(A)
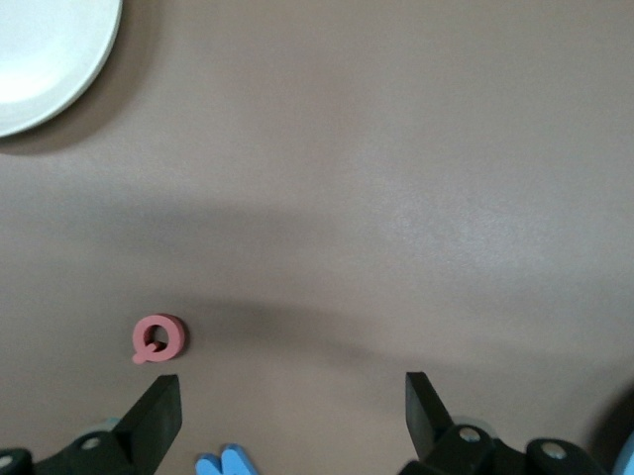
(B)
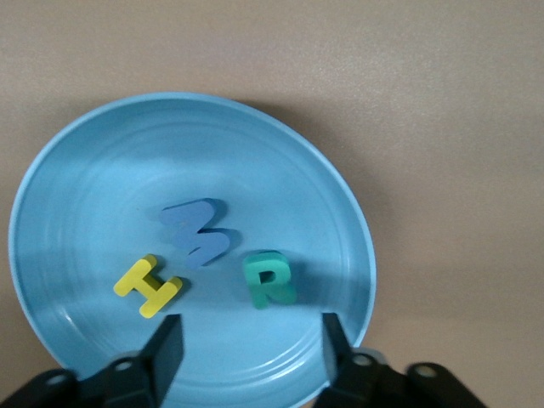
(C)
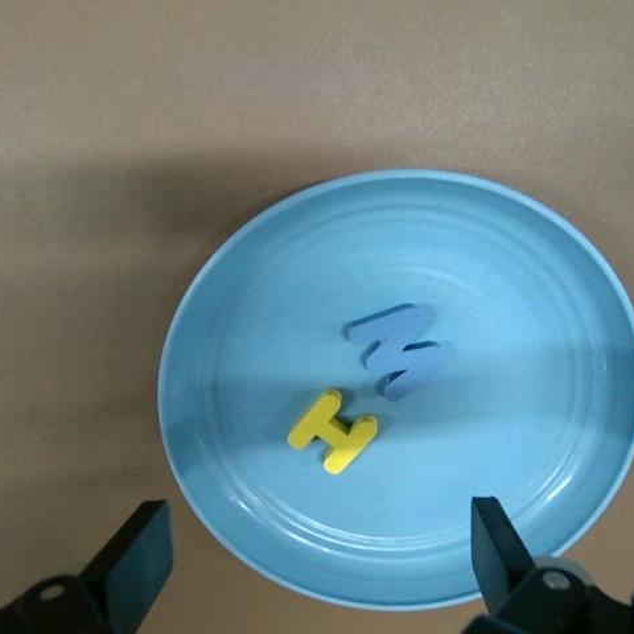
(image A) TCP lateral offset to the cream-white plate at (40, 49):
17.4 centimetres left
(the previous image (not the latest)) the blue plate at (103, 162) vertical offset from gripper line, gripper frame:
8.1 centimetres up
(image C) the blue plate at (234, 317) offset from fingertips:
3.8 centimetres left, 5.5 centimetres up, 5.3 centimetres forward
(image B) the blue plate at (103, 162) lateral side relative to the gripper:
left
